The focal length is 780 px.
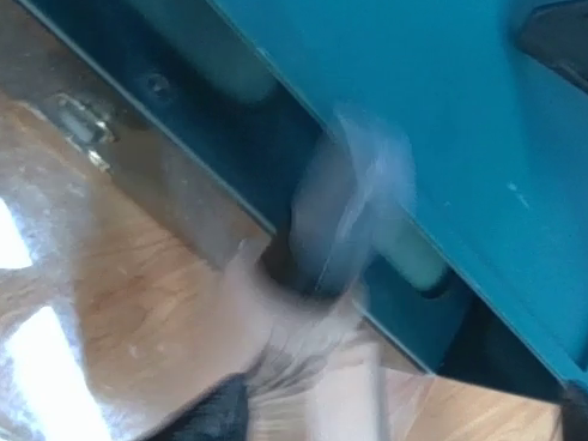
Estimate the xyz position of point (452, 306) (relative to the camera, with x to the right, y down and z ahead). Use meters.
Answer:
(0.067, 0.036, 0.323)

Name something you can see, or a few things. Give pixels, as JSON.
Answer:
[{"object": "bottle", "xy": [327, 432]}]

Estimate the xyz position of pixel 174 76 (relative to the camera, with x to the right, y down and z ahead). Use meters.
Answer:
(-0.035, -0.044, 0.251)

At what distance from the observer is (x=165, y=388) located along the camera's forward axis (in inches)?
13.49

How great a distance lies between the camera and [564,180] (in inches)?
9.86

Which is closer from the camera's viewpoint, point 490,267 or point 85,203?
point 490,267

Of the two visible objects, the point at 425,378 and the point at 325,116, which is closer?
the point at 325,116

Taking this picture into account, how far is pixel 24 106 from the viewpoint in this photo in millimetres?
309

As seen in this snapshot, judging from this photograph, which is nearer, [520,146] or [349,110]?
[349,110]

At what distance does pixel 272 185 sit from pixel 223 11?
10.4cm

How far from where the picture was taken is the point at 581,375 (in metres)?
0.252

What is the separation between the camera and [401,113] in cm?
20.7

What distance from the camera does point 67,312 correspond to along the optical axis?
31.8 centimetres

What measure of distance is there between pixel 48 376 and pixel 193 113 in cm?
12.8

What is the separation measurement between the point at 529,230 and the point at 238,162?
98 mm

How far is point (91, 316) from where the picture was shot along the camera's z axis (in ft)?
1.063

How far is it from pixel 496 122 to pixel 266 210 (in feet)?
0.277

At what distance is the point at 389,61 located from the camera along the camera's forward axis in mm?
205
